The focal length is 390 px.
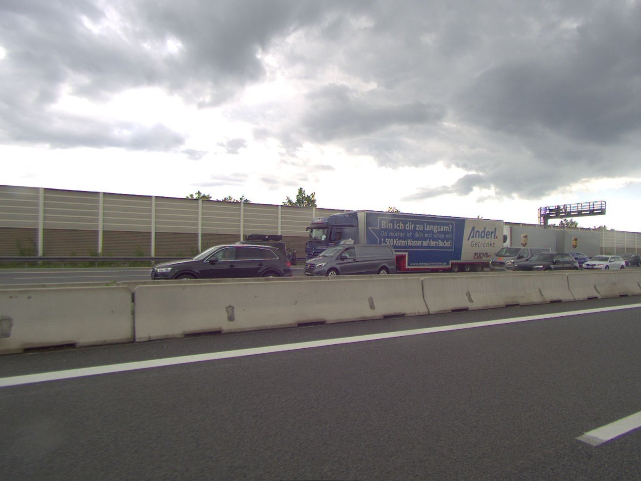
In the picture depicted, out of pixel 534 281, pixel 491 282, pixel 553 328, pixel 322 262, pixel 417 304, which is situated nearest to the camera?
pixel 553 328

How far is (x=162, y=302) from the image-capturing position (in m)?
6.20

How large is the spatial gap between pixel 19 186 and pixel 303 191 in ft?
109

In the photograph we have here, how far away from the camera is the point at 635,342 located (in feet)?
20.7

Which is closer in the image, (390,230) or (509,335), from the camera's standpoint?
(509,335)

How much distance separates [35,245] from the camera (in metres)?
29.3

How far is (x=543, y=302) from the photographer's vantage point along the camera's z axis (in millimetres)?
10510

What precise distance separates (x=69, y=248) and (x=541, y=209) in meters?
59.7

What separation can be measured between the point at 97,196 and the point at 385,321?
31.8 meters

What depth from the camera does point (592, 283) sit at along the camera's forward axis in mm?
12831

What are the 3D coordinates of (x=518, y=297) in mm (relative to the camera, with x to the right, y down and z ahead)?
(5365, 1474, 10657)

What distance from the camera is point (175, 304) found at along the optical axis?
20.8 feet

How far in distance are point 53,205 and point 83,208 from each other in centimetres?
206

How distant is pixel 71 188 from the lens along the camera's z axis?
31.6m

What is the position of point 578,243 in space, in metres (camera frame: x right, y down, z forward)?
(29.37, 0.37, 44.91)

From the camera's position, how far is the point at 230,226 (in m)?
38.0

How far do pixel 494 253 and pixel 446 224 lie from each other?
3885 mm

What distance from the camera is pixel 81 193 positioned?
31.9m

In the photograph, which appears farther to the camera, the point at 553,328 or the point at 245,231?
the point at 245,231

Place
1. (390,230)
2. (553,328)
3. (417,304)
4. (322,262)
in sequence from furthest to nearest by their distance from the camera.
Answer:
(390,230) → (322,262) → (417,304) → (553,328)

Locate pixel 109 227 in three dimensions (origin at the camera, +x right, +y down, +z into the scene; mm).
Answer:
(-17522, -1034, 32704)

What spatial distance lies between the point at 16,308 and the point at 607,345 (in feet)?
28.2

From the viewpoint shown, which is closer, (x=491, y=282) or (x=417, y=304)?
(x=417, y=304)
